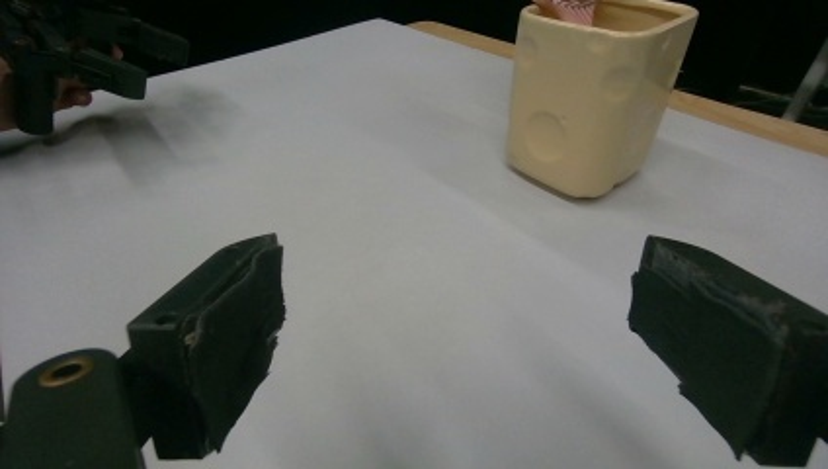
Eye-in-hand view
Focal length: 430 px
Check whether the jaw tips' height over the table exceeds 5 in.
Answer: No.
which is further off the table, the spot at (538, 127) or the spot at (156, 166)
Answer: spot at (538, 127)
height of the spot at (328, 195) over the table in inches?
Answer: 0.0
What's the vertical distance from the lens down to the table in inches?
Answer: 7.0
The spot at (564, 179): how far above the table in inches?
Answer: 0.7
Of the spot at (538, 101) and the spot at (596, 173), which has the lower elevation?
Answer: spot at (596, 173)
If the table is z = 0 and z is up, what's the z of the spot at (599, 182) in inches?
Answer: 0.7
